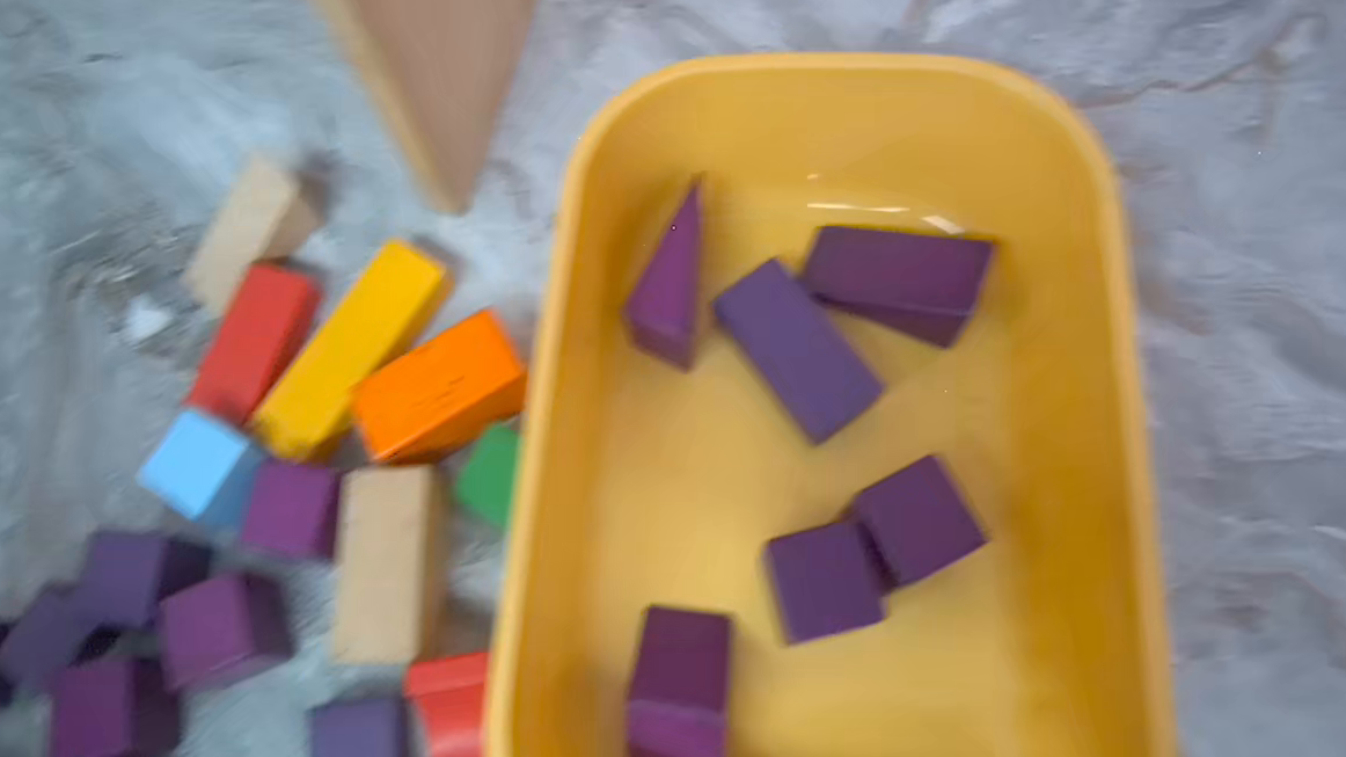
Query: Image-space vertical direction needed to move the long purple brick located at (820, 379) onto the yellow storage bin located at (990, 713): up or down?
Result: down
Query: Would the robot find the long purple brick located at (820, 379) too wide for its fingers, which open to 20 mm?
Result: yes
